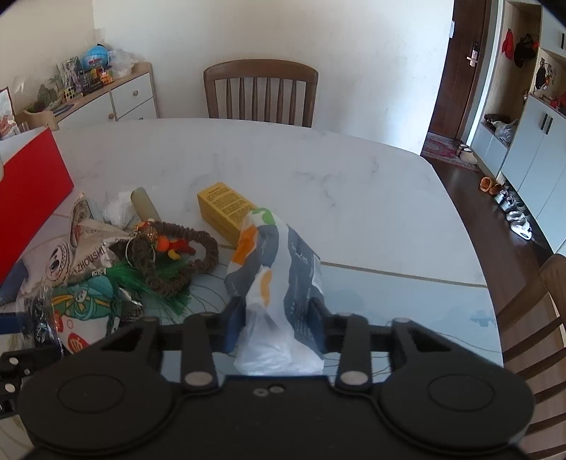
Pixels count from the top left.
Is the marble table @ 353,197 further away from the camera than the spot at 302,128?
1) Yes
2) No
2

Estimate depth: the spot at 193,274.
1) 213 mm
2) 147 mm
1

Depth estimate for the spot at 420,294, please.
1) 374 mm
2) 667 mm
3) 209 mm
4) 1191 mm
3

